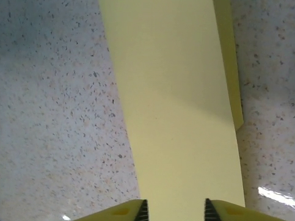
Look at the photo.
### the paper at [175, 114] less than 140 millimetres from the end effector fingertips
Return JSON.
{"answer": true}

